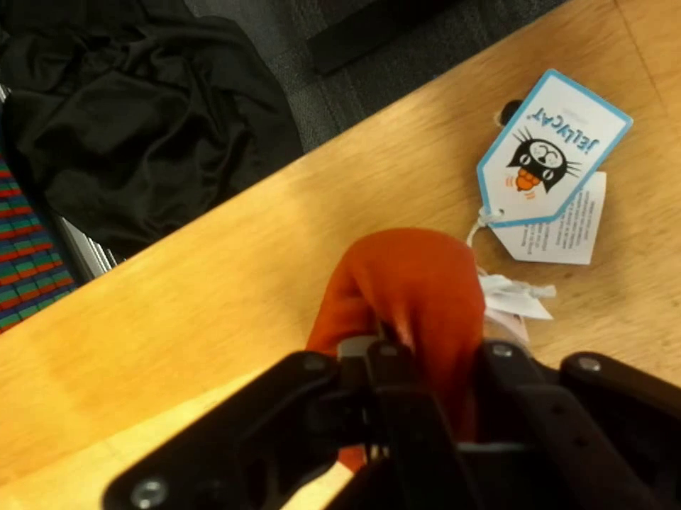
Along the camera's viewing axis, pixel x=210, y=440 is 9.3 centimetres out.
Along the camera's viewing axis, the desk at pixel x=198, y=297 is 21.7 centimetres out.
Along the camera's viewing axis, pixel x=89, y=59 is 105.0 centimetres out.
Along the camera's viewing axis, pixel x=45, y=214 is 109.3 centimetres out.
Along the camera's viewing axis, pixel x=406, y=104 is 18.4 centimetres out.
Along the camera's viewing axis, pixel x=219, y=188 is 109.1 centimetres out.
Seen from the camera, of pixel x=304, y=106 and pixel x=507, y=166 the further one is pixel x=304, y=106.
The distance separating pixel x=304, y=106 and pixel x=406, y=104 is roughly 91.7 centimetres.
